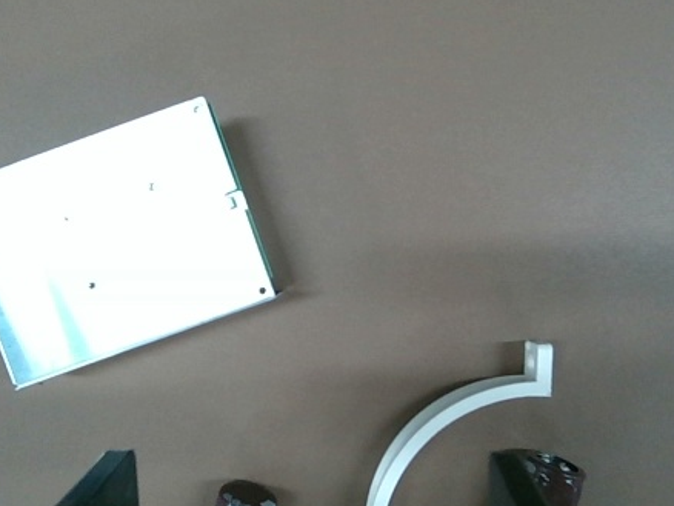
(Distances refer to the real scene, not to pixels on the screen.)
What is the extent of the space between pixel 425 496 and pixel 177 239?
18.5 centimetres

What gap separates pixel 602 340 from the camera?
0.312 metres

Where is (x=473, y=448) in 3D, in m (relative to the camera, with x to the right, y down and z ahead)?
(0.072, 0.104, 0.314)

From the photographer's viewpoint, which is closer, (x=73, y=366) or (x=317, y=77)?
(x=73, y=366)

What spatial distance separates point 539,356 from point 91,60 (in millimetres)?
274

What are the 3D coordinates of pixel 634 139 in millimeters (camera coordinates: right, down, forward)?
(157, -60, 311)

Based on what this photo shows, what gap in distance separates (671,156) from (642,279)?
6.7 cm

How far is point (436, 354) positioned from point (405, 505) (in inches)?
3.24

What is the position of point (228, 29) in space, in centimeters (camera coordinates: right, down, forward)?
(-5.6, -11.6, 31.2)

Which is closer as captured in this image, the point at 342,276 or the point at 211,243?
the point at 211,243

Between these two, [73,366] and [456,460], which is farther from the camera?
[456,460]

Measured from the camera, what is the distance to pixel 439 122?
31.2cm

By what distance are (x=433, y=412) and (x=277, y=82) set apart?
0.615ft

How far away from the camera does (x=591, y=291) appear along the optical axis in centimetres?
31.2

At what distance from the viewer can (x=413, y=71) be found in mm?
312

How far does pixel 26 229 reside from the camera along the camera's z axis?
0.275m

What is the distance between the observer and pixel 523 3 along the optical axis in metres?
0.310

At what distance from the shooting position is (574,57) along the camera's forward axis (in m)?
0.310

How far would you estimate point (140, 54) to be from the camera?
31.3 centimetres

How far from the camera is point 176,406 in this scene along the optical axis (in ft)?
1.036

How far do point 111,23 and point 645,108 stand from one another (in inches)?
11.17
